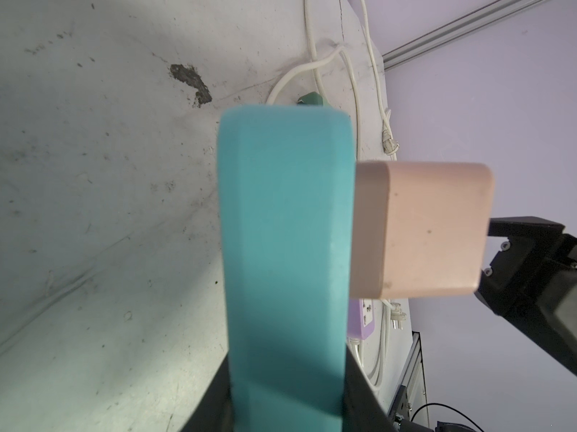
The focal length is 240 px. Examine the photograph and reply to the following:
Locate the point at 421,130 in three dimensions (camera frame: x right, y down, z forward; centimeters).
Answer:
(36.2, -21.9, 65.7)

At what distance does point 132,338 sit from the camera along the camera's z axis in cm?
13.2

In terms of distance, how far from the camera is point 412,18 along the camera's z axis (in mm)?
561

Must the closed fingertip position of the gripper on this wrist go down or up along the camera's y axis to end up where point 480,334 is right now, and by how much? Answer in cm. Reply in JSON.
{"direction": "down", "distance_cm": 23.3}

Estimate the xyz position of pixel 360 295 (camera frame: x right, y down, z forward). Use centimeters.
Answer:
(2.3, 2.4, 7.7)

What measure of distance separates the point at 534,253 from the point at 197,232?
0.220 m

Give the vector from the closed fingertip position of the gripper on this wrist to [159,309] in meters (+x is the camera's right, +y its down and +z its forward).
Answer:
(-0.076, 0.002, 0.050)

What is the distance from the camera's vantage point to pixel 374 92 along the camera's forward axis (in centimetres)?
55.2

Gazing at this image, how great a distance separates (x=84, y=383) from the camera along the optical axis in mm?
115

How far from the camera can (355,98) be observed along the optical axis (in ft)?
1.447

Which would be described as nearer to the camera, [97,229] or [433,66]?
[97,229]

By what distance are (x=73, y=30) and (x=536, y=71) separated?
31.47 inches

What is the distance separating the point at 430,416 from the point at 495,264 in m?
0.782

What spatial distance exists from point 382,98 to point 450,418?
0.832 meters

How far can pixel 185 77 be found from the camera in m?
0.170

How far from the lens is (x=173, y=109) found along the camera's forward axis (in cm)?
16.1

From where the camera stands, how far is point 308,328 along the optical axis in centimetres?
6.1

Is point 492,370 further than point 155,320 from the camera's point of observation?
Yes

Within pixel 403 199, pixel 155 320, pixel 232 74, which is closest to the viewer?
pixel 403 199

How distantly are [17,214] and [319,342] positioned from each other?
13.1 centimetres

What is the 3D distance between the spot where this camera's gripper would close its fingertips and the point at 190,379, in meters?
0.099

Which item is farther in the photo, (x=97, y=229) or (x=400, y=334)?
(x=400, y=334)

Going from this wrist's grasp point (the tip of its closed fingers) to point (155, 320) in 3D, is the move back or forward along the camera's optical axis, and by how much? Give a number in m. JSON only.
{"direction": "forward", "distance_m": 0.047}

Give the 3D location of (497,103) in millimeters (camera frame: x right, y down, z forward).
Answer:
(495, -249, 567)

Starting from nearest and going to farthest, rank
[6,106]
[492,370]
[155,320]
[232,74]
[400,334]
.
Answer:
1. [6,106]
2. [155,320]
3. [232,74]
4. [400,334]
5. [492,370]

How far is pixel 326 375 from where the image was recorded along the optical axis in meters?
0.065

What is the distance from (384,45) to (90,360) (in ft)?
2.634
